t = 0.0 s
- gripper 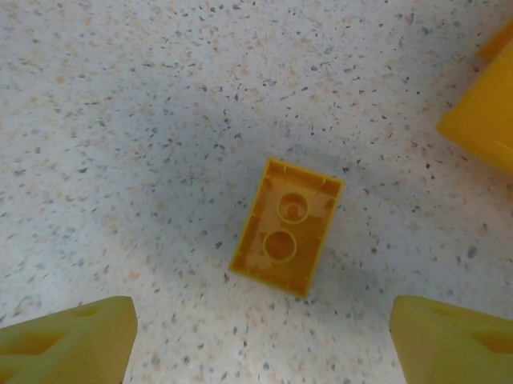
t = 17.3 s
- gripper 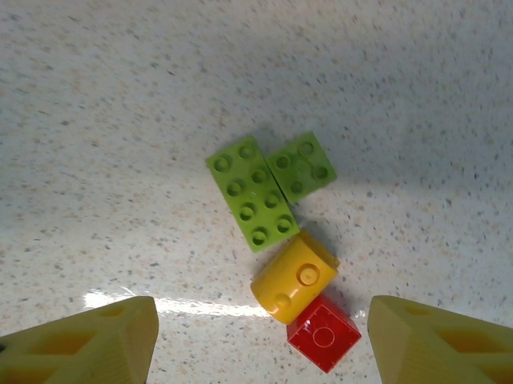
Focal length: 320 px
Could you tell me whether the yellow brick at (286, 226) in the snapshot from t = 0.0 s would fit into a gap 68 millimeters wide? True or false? True
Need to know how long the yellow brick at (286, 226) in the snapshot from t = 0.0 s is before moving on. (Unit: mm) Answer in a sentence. Judging from the image, the yellow brick at (286, 226) in the snapshot from t = 0.0 s is about 48 millimeters long.
